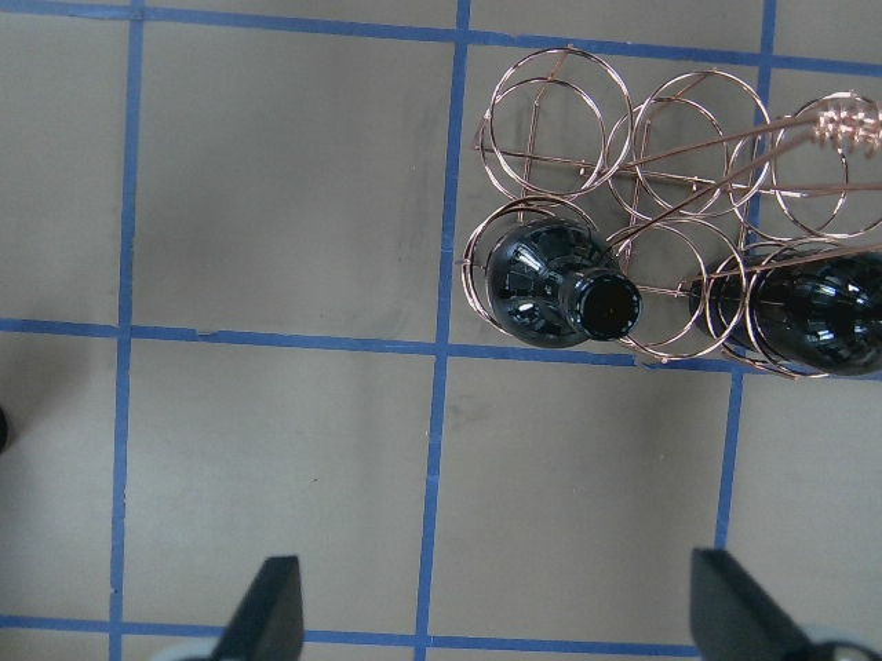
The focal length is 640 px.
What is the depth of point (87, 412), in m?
0.491
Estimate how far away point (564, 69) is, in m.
0.480
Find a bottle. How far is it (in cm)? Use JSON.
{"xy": [561, 295], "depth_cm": 26.9}
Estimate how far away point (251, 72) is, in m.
0.471
